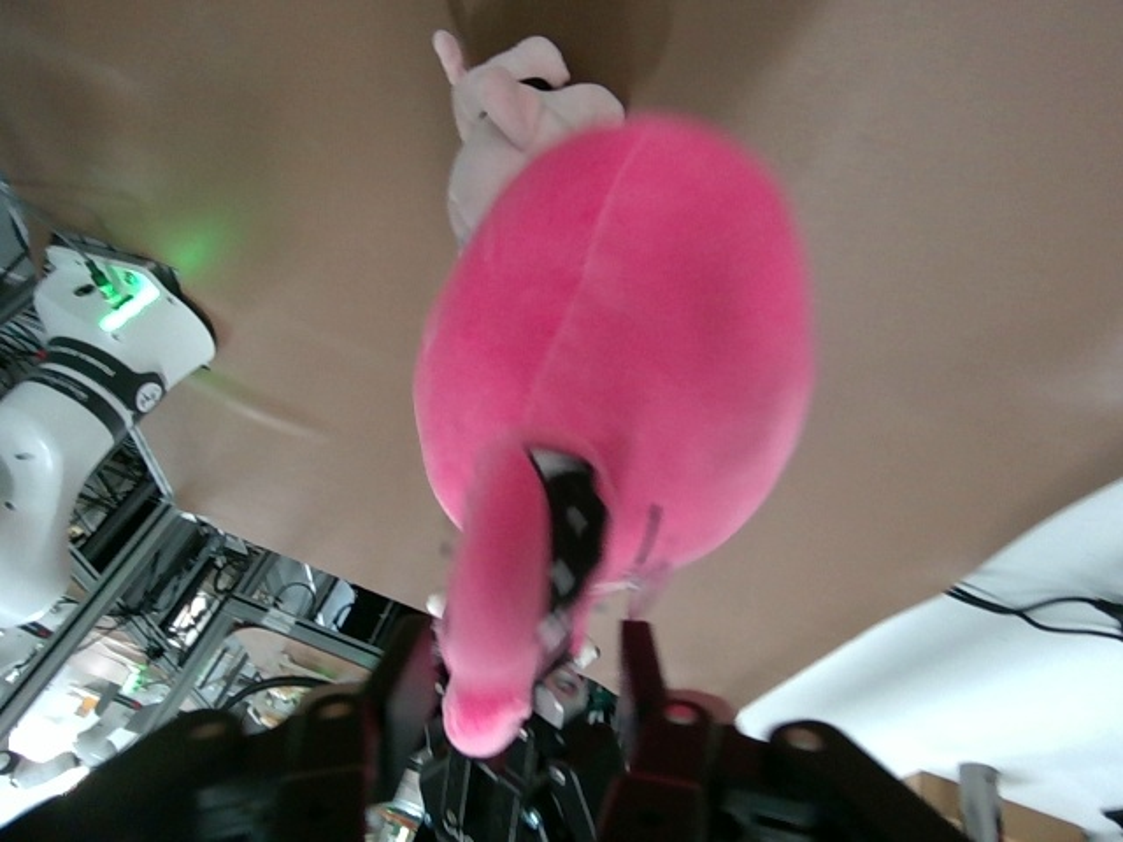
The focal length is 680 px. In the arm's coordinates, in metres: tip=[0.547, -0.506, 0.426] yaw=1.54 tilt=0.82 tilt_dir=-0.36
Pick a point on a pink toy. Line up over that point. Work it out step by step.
Pink toy: pixel (622, 325)
Going straight down, the gripper lands at: (577, 544)
Error right in the image ~ -0.008 m, after correcting for the viewing angle (in raw pixels, the point is right of the landing spot)
Error up in the image ~ 0.014 m
Image right, in the arm's axes = (cos(yaw), sin(yaw)) = (cos(1.54), sin(1.54)) = (0.031, 1.000)
Image up, in the arm's axes = (-sin(yaw), cos(yaw)) = (-1.000, 0.031)
Move = error right * image right + error up * image up = -0.008 * (0.031, 1.000) + 0.014 * (-1.000, 0.031) = (-0.014, -0.008) m
Goal = tip + move = (0.547, -0.506) + (-0.014, -0.008) = (0.533, -0.514) m
Distance to move = sqrt((-0.014)**2 + (-0.008)**2) = 0.016 m
Lined up already (within 0.02 m)? 0.016 < 0.02, so yes
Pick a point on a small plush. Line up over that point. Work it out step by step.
Small plush: pixel (516, 104)
Going straight down, the gripper lands at: (577, 544)
Error right in the image ~ -0.147 m
Error up in the image ~ -0.030 m, after correcting for the viewing angle (in raw pixels, the point is above the landing spot)
Image right, in the arm's axes = (cos(yaw), sin(yaw)) = (cos(1.54), sin(1.54)) = (0.031, 1.000)
Image up, in the arm's axes = (-sin(yaw), cos(yaw)) = (-1.000, 0.031)
Move = error right * image right + error up * image up = -0.147 * (0.031, 1.000) + (-0.030) * (-1.000, 0.031) = (0.025, -0.148) m
Goal = tip + move = (0.547, -0.506) + (0.025, -0.148) = (0.572, -0.654) m
Distance to move = sqrt(0.025**2 + (-0.148)**2) = 0.150 m
Lined up already (within 0.02 m)? 0.150 >= 0.02, so no
